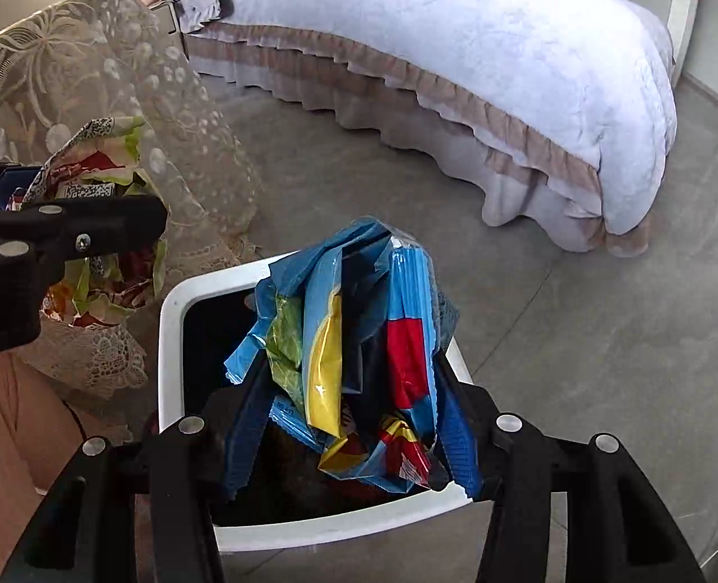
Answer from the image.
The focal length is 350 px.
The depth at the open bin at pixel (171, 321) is 9.2 inches.
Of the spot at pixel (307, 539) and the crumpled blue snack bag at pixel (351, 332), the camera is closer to the crumpled blue snack bag at pixel (351, 332).
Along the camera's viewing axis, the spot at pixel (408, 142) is 29.0 inches out.
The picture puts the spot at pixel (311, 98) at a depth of 34.9 inches.
